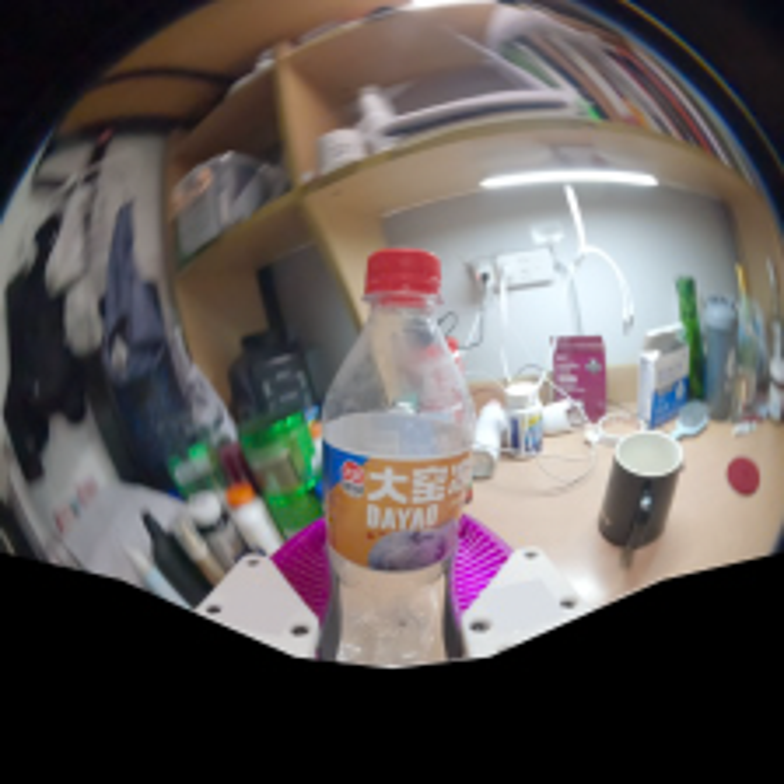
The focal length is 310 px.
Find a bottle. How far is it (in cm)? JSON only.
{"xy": [397, 411], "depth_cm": 8.4}
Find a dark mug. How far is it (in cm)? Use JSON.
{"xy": [621, 523], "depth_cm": 22.7}
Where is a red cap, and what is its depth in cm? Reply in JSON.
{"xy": [397, 271], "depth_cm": 9.1}
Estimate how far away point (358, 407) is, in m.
0.09
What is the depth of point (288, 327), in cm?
90.7
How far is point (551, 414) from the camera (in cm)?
49.1
